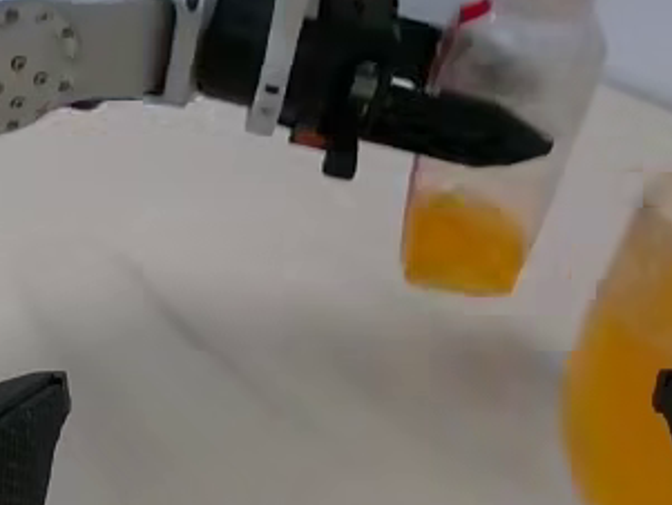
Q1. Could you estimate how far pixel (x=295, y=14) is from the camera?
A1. The depth is 29.7cm.

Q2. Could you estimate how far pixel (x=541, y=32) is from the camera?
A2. The depth is 32.2cm.

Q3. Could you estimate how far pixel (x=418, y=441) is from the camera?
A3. The depth is 36.0cm.

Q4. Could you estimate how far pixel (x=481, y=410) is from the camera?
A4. The depth is 38.3cm.

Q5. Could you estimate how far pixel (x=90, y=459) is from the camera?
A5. The depth is 33.2cm.

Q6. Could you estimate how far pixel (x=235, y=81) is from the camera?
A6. The depth is 32.2cm.

